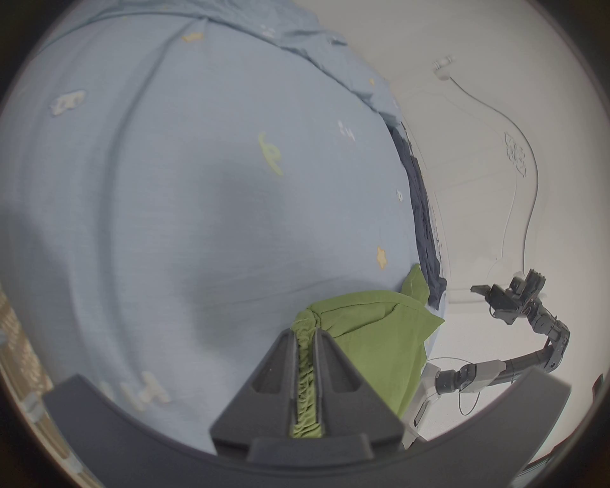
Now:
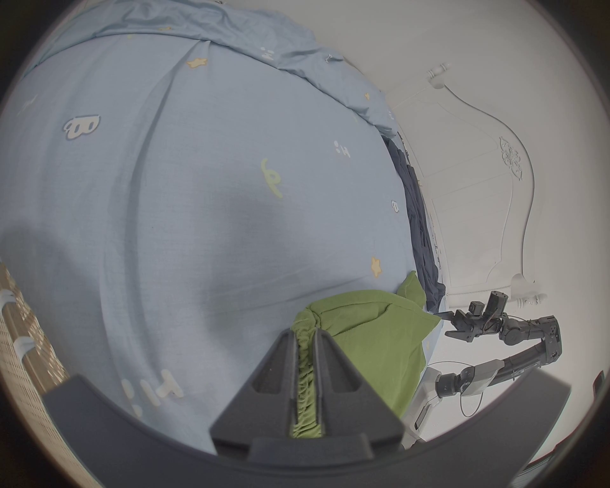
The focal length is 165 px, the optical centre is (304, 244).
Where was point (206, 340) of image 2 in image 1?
[193, 338]
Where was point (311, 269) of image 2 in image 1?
[314, 257]
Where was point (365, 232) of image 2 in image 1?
[370, 219]
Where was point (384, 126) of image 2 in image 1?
[388, 113]
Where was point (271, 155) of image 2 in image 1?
[271, 131]
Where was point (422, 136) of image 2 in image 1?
[426, 128]
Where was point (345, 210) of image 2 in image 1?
[350, 194]
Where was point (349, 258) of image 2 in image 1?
[354, 246]
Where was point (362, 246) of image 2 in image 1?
[367, 234]
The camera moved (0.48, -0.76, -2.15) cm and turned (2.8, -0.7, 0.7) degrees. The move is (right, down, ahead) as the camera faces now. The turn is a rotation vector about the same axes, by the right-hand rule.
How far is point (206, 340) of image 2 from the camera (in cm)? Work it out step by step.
Match in image 1: (193, 338)
Lens distortion: too large to triangulate
Depth ≈ 10.8 cm
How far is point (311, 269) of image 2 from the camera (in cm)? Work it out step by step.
Match in image 1: (314, 257)
Lens distortion: small
Corrected for the turn = (314, 257) rotated by (-2.8, 0.7, -0.7) degrees = (316, 265)
Parallax in x = 316 - 311 = 5 px, too small to triangulate
Depth ≈ 19.1 cm
